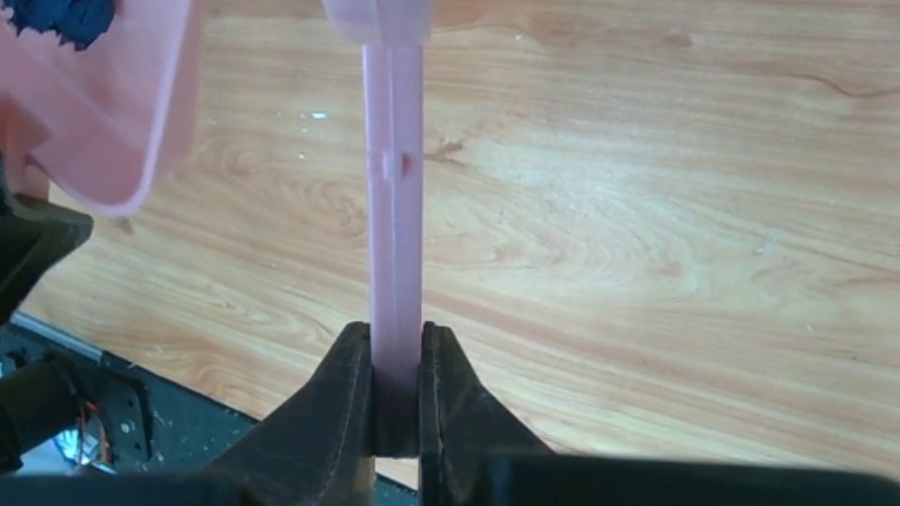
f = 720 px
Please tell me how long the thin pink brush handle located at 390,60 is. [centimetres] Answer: 5.9 cm
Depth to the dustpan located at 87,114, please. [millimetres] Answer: 270 mm
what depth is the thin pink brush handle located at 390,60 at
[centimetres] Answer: 10.5 cm
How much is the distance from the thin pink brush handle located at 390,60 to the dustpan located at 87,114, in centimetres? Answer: 20.4 cm
